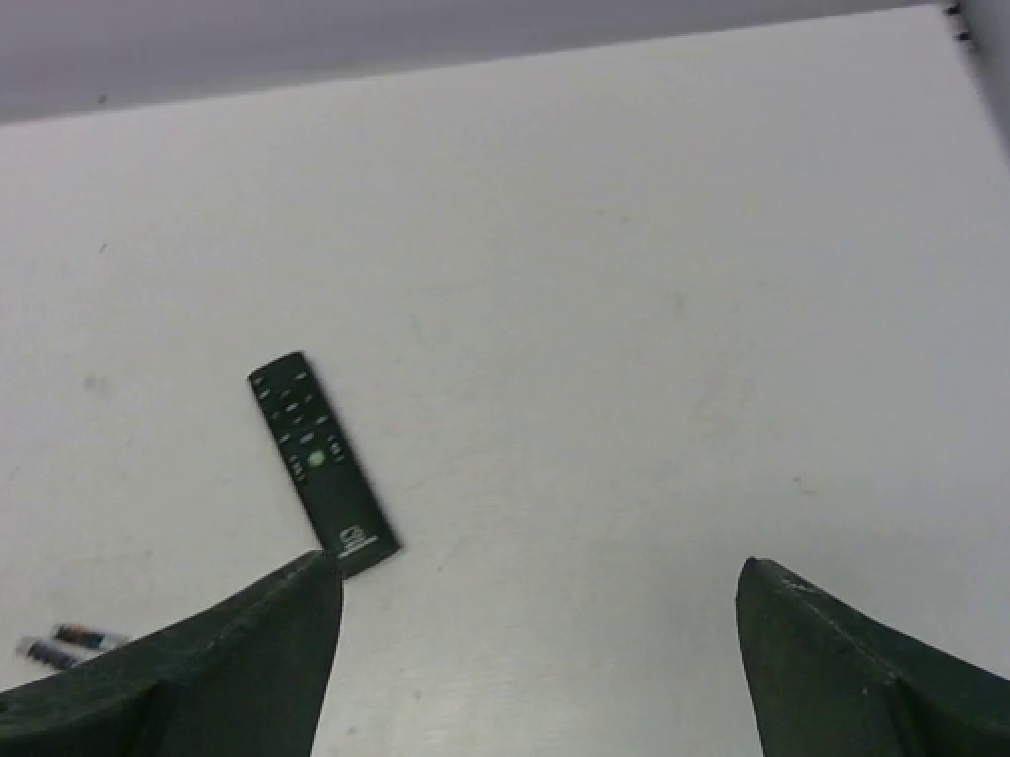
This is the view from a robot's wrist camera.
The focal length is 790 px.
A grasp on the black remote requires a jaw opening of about 1.4 in.
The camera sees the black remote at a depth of 17.0 in.
